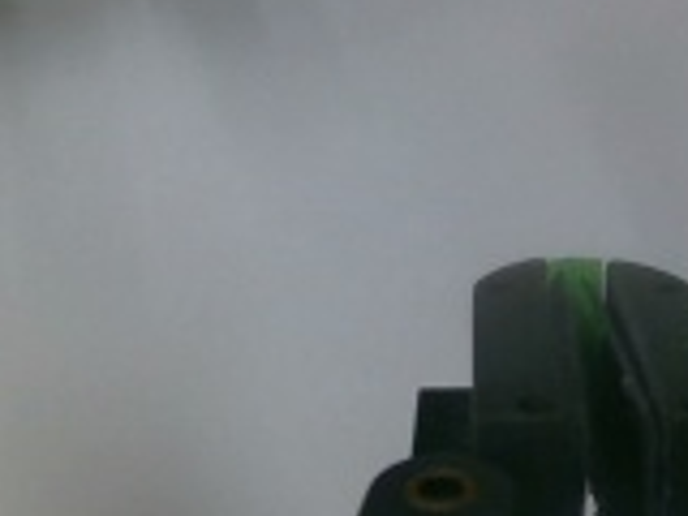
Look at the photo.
**Question:** i need the depth for the surface at [264, 10]
[cm]
**Answer:** Approximately 33.7 centimetres

**Question:** From the surface at [621, 320], how far is the surface at [617, 156]? [cm]
**Answer:** Approximately 17.8 centimetres

**Question:** What's the depth to the surface at [539, 419]? [cm]
**Answer:** Approximately 7.5 centimetres

**Question:** From the camera's point of view, is the surface at [621, 320] more than 4.3 centimetres away? Write 1 for yes and 0 for no.
**Answer:** 1

**Question:** Looking at this photo, is the surface at [15, 380] or the surface at [363, 432] farther from where the picture was taken?
**Answer:** The surface at [15, 380]

**Question:** please estimate depth for the surface at [88, 66]
[cm]
**Answer:** Approximately 34.2 centimetres

